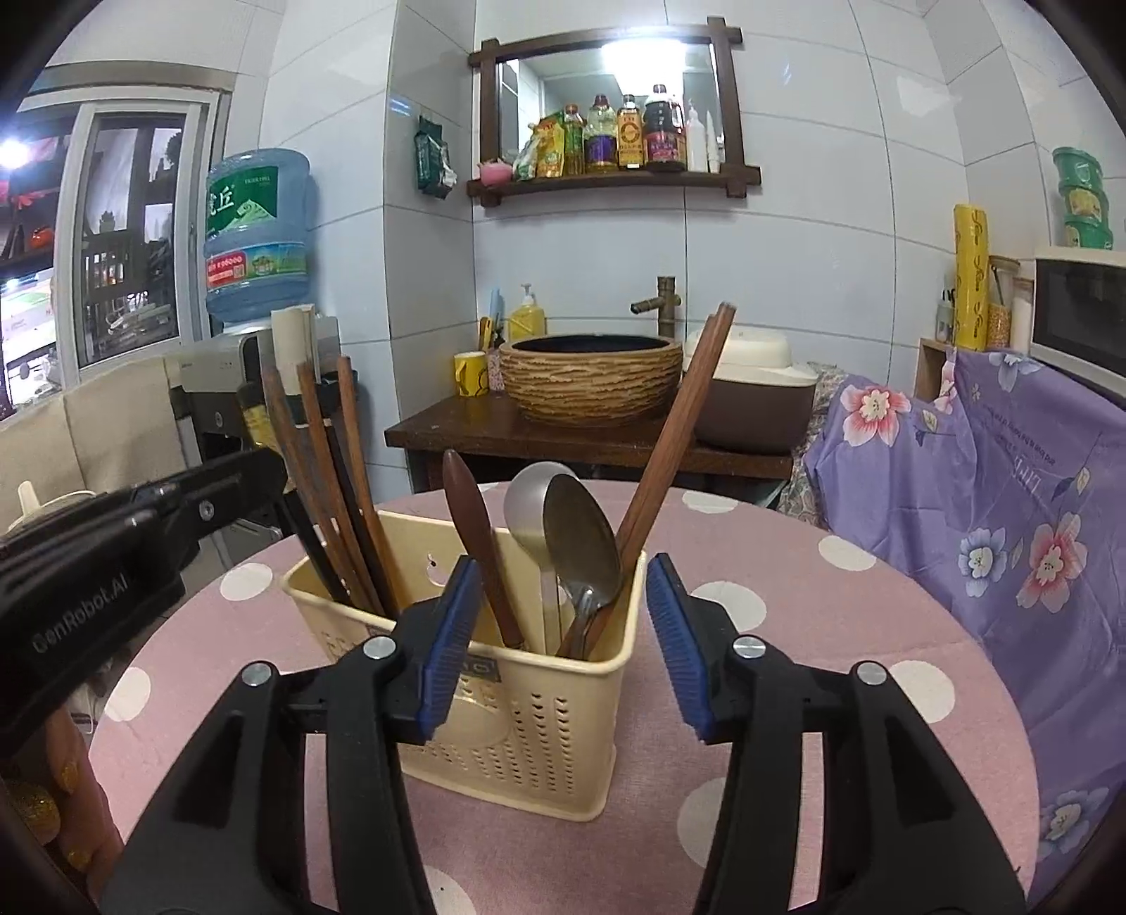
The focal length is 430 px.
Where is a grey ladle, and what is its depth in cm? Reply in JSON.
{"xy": [576, 528], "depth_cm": 15.7}
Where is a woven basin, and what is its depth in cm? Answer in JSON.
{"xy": [568, 379], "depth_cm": 74.6}
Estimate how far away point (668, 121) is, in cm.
77.6
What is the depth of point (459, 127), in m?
0.93
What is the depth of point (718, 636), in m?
0.08
